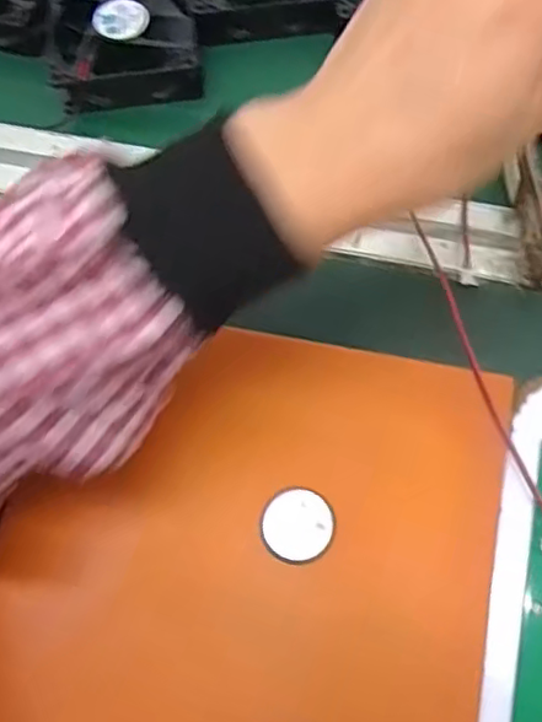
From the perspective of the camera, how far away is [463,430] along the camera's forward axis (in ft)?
1.016

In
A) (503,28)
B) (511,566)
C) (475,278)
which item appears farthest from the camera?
(475,278)

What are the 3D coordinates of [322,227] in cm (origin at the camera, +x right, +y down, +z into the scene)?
(1.7, -4.2, 22.7)

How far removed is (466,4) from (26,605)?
0.884 feet

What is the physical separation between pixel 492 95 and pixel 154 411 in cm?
15.6

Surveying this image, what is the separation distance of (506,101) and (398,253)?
0.488 feet

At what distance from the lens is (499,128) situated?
227mm

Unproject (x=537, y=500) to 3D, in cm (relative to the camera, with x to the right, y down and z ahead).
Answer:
(11.1, 5.7, 29.6)

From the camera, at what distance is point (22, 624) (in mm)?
297

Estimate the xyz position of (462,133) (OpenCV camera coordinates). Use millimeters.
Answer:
(61, -73, 223)

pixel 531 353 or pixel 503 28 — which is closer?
pixel 503 28

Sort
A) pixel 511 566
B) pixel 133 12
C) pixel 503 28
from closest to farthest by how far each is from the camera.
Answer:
pixel 503 28 → pixel 511 566 → pixel 133 12

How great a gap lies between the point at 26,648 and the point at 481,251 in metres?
0.265

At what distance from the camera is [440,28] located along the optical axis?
213mm

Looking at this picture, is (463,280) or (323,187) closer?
(323,187)

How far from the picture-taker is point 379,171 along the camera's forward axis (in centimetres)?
22.3

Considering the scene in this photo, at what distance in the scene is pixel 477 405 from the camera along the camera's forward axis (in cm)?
31.3

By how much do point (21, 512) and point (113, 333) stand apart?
11.5 cm

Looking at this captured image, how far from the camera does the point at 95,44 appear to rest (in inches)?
15.79

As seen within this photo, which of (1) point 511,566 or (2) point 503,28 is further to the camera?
(1) point 511,566

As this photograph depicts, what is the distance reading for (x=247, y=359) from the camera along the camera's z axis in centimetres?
32.0

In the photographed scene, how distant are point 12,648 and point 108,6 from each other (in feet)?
1.063

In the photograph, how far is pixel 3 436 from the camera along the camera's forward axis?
0.773 feet
